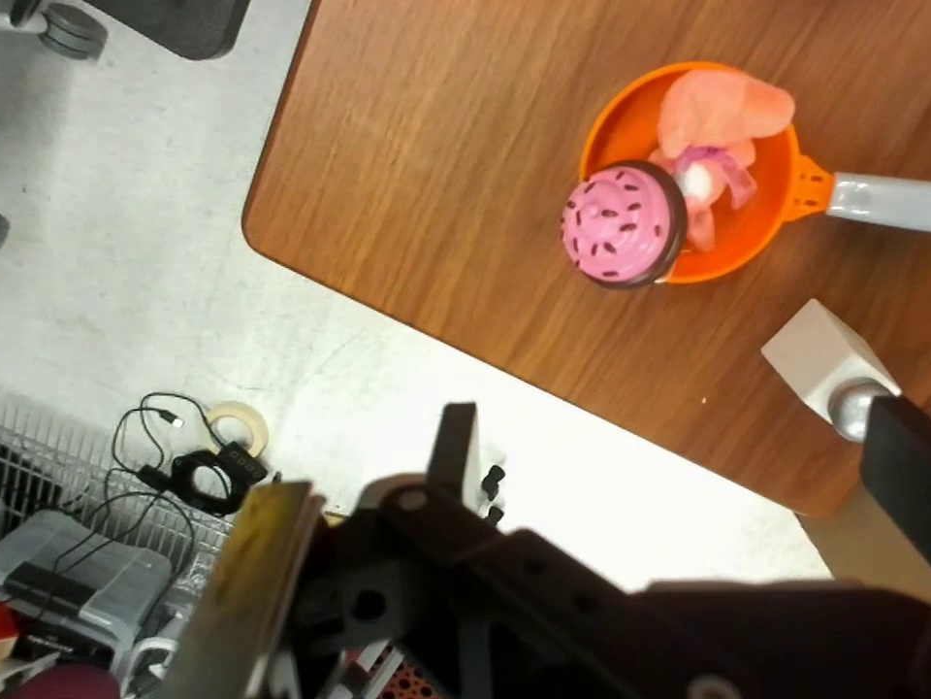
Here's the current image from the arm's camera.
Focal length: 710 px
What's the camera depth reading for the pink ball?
25.5 cm

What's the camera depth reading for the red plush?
26.2 cm

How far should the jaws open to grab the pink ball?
4.6 cm

